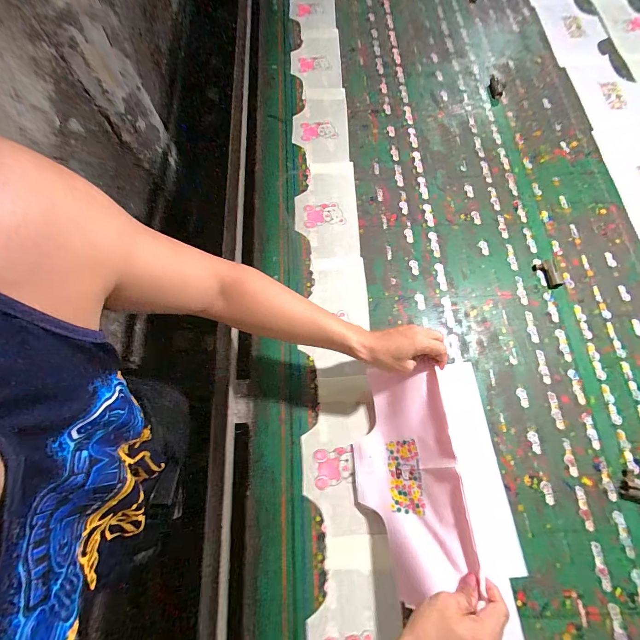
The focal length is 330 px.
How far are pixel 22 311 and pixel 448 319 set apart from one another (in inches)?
23.80

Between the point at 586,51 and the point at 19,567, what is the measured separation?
1439 millimetres

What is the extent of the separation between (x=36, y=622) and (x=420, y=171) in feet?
2.89

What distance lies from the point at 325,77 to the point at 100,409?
0.94 metres

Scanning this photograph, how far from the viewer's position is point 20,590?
9.35 inches

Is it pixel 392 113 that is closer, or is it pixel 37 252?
pixel 37 252

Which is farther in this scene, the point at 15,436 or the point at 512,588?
the point at 512,588

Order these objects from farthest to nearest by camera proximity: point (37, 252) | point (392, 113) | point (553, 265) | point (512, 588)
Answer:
point (392, 113), point (553, 265), point (512, 588), point (37, 252)

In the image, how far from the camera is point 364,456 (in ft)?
1.78

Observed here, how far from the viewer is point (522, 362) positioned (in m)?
0.60

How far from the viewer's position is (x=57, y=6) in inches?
30.62

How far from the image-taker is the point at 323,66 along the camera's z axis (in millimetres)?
880

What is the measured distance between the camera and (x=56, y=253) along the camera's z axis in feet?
0.69

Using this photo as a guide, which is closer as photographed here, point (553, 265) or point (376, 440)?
point (376, 440)

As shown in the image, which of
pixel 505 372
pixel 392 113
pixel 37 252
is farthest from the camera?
pixel 392 113

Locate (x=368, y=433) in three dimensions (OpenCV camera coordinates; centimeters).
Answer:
(8.0, 19.0, 55.0)

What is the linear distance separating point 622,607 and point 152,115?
1.66 metres

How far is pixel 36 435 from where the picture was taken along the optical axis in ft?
0.73

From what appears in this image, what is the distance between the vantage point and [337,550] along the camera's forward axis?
1.649 ft

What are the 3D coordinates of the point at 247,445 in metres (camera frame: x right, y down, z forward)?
(-0.125, 0.218, 0.572)

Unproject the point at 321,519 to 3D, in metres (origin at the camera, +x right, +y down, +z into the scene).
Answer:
(0.002, 0.312, 0.518)

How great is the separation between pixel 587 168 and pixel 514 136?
0.575ft

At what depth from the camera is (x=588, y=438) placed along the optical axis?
556 mm
